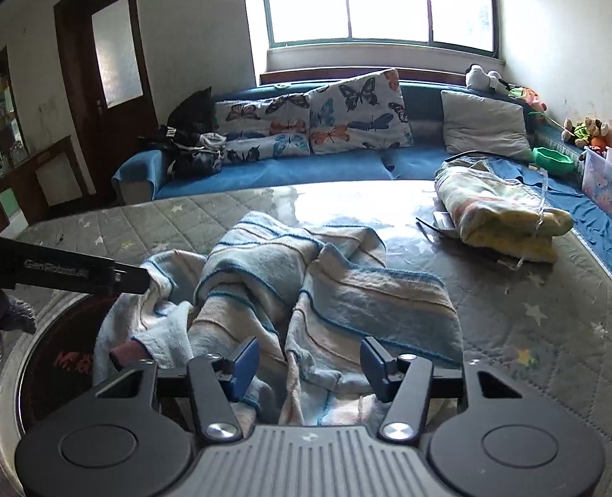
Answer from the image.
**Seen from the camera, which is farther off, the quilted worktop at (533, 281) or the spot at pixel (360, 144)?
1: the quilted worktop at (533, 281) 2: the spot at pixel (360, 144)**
2

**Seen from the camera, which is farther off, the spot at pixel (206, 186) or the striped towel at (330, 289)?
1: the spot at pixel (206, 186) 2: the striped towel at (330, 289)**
1

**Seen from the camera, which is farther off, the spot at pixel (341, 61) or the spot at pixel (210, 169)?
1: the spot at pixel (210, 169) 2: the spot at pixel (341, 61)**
2

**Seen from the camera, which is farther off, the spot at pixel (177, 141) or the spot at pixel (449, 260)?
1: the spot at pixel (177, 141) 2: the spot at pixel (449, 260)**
1

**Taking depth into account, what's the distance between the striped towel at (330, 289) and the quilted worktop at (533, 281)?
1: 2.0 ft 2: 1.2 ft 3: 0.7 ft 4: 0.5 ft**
3

